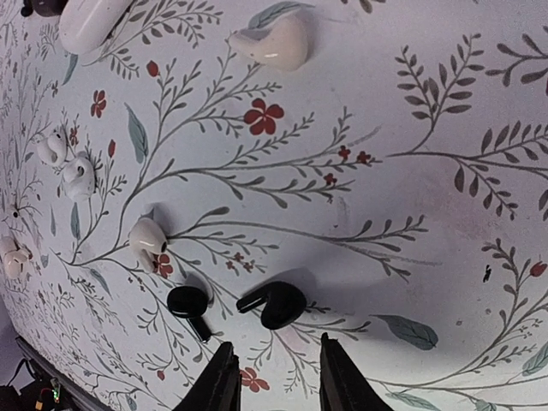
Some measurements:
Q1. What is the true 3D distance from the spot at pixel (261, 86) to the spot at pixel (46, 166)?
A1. Roughly 19.1 cm

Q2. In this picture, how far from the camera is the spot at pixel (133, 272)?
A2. Roughly 14.9 cm

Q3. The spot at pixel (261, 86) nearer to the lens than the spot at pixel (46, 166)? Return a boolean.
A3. True

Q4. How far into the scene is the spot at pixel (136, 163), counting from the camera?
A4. Roughly 13.0 cm

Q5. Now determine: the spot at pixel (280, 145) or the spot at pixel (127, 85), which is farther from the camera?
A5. The spot at pixel (127, 85)

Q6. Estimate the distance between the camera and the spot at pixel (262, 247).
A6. Roughly 11.0 cm

